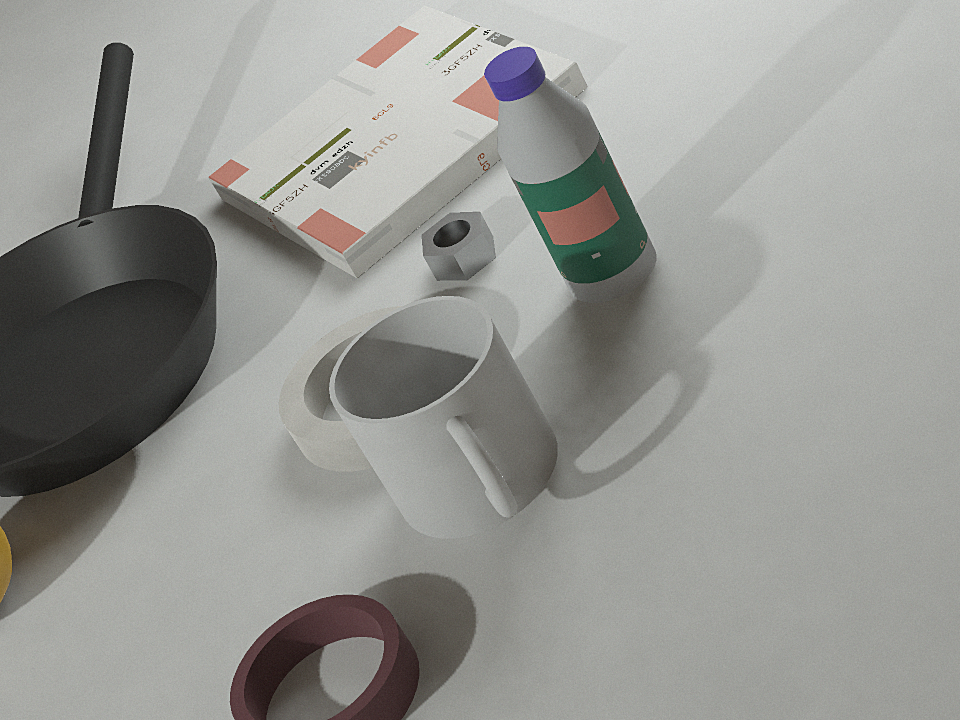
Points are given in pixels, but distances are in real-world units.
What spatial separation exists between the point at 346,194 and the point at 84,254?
19.6 centimetres

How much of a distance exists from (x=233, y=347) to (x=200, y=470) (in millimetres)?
107

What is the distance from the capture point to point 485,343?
3.711ft

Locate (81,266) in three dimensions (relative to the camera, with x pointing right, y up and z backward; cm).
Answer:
(-26.5, 6.2, -144.0)

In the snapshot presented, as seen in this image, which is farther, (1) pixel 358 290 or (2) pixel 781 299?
(1) pixel 358 290

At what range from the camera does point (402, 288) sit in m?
1.303

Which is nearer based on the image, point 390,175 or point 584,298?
point 584,298

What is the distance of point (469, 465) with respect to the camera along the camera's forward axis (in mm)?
1085

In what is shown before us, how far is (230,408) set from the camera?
1285mm

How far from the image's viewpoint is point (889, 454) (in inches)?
40.67

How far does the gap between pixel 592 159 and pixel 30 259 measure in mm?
457

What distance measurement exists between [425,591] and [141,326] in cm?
37.1

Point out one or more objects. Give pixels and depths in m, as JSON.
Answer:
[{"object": "bottle", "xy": [568, 181], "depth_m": 1.159}, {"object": "box", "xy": [381, 141], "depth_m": 1.395}]

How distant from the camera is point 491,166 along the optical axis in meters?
1.359

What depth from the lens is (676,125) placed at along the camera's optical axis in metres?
1.309

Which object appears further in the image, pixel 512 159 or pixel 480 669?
pixel 512 159

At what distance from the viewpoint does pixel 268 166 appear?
1431 millimetres

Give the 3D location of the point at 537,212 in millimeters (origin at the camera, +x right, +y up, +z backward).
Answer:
(31, 80, -1180)
